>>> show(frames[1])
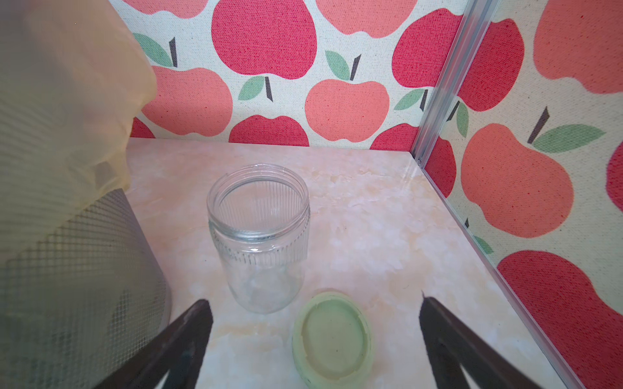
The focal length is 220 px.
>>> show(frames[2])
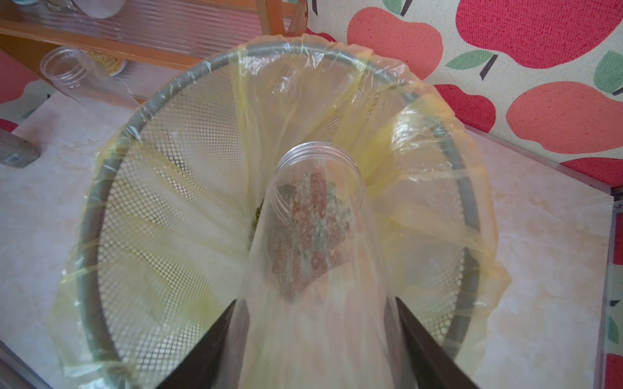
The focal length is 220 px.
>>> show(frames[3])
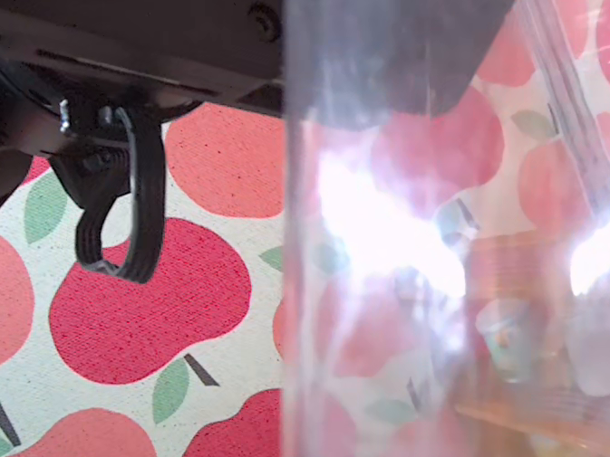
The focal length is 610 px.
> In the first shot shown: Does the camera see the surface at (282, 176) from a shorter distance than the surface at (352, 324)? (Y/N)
Y
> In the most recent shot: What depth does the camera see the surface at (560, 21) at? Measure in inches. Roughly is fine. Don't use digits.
three inches
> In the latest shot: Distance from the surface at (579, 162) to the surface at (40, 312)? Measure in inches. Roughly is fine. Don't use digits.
twenty-eight inches
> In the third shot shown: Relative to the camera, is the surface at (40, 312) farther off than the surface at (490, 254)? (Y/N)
Y
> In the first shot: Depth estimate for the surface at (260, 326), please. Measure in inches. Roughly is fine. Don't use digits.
nine inches
